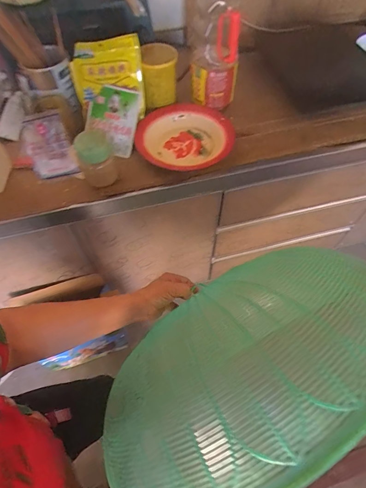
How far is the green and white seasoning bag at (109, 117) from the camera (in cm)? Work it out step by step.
Opposite edges: (128, 89), (116, 156)
True span ≈ 15.6 cm
Span in the image = √((128 − 116)² + (156 − 89)²) = 68 px
Focal length ≈ 300 px
Distance from the camera = focal length × true span ÷ span in the image = 300 × 15.6 ÷ 68 = 68.8 cm
